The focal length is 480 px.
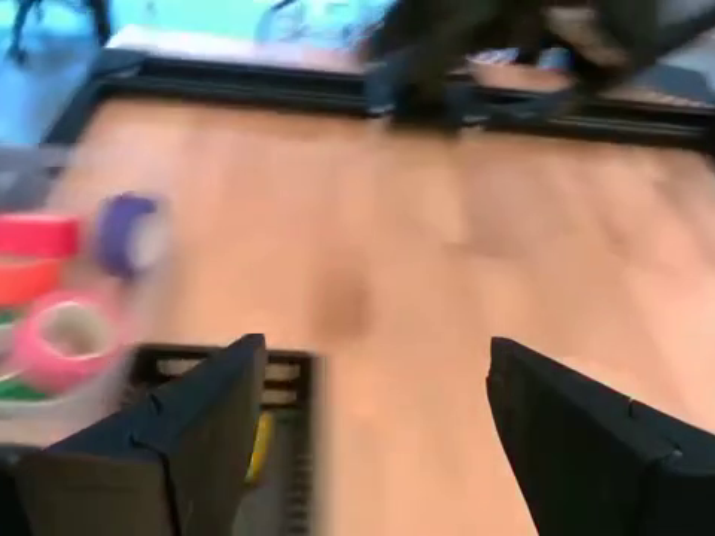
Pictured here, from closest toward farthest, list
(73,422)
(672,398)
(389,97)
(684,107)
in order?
(73,422) → (672,398) → (389,97) → (684,107)

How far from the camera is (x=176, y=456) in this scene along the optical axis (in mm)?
59

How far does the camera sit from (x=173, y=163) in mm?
467

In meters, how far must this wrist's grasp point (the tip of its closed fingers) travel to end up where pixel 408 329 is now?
0.270

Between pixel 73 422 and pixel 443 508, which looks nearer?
pixel 73 422

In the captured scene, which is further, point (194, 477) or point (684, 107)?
point (684, 107)

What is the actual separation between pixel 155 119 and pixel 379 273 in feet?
0.999

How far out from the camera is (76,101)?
48.6 cm

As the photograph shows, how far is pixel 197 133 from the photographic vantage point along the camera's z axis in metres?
0.503

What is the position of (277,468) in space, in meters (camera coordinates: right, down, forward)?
(-0.049, 0.122, 0.290)

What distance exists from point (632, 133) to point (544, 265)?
0.275 m

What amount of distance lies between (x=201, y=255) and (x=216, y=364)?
1.070 feet

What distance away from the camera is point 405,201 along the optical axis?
475 mm

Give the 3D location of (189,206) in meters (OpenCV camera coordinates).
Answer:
(-0.153, -0.056, 0.431)

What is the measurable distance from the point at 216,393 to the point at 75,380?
0.814ft

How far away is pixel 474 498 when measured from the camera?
0.298 m

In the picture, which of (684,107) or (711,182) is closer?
(711,182)

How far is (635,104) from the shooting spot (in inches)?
24.57

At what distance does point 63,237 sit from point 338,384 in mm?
220

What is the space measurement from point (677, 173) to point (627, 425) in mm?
618

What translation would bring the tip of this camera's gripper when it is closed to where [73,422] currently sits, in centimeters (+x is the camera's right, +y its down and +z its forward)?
(-15.4, 6.1, 13.4)

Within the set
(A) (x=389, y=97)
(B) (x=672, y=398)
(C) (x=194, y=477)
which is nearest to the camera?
(C) (x=194, y=477)

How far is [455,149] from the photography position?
54.7 centimetres

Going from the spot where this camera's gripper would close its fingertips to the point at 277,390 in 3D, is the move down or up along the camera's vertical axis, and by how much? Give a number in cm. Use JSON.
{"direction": "down", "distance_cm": 5.7}

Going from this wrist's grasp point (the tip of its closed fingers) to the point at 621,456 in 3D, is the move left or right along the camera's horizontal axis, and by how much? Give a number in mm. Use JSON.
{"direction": "right", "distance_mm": 31}

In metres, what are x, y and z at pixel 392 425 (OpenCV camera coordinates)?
(0.023, 0.105, 0.322)

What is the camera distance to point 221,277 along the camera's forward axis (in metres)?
0.383
